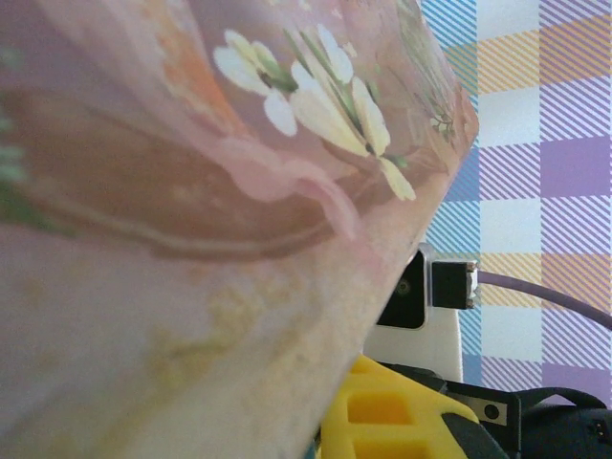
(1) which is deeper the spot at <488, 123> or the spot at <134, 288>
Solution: The spot at <488, 123>
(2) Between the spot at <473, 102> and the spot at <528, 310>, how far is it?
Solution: Roughly 35.3 centimeters
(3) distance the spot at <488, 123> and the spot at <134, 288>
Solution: Roughly 68.4 centimeters
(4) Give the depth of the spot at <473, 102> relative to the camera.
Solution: Roughly 62.6 centimeters
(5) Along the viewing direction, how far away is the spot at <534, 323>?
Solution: Roughly 59.6 centimeters
